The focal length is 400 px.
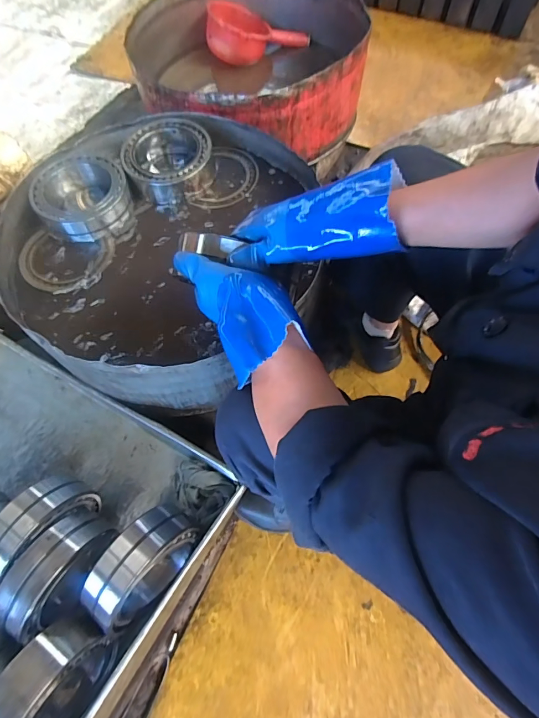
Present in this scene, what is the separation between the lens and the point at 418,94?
1.27m

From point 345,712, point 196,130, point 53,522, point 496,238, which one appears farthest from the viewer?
point 196,130

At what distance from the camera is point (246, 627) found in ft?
2.35

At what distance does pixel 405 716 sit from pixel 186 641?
38.4cm

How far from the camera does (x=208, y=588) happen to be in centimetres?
74.7

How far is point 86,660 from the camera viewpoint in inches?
20.38

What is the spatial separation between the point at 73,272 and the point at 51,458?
0.35 m

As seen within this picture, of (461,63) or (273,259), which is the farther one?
(461,63)

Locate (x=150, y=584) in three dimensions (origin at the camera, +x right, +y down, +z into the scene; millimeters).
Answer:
(-183, 346, 608)

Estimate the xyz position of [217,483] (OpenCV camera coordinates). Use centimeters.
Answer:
(-8.9, 21.1, 67.5)

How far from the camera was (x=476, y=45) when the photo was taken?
1366 mm

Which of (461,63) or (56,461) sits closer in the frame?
(56,461)

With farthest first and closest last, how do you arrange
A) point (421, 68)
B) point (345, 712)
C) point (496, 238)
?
point (421, 68) → point (345, 712) → point (496, 238)

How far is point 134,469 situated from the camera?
732 millimetres

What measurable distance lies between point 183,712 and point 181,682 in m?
0.04

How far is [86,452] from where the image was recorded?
0.75 metres

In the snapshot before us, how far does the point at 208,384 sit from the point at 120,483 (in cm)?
27.8

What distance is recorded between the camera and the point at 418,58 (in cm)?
135.2

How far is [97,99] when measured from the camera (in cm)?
139.2

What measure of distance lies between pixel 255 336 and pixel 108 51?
5.188 ft

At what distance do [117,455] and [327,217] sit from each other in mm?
585

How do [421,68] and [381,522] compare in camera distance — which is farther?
[421,68]

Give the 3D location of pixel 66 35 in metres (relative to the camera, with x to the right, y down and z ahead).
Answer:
(-0.818, -1.305, 1.599)
